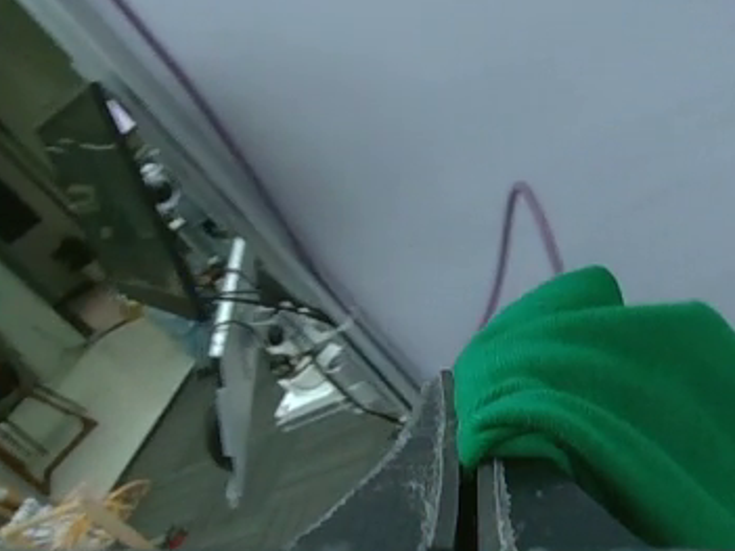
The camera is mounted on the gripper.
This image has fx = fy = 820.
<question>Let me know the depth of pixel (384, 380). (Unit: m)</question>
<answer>The camera is 0.827 m from pixel (384, 380).</answer>
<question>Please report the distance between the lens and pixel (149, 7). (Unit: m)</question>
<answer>Around 0.737 m.</answer>
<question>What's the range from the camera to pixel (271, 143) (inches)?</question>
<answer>Approximately 31.1 in.</answer>
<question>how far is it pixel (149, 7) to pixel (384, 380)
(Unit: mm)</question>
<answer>I'd say 402 mm.</answer>
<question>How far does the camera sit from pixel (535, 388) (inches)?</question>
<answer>Pixel (535, 388) sits about 4.9 in away.</answer>
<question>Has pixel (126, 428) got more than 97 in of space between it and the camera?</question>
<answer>yep</answer>
